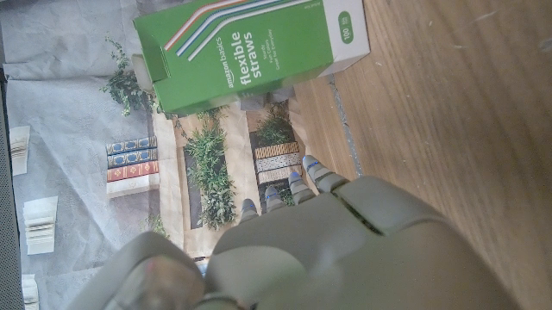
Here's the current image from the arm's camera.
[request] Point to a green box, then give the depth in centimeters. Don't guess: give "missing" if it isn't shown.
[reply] <251, 52>, 17.2 centimetres
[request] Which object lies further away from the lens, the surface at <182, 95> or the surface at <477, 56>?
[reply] The surface at <182, 95>
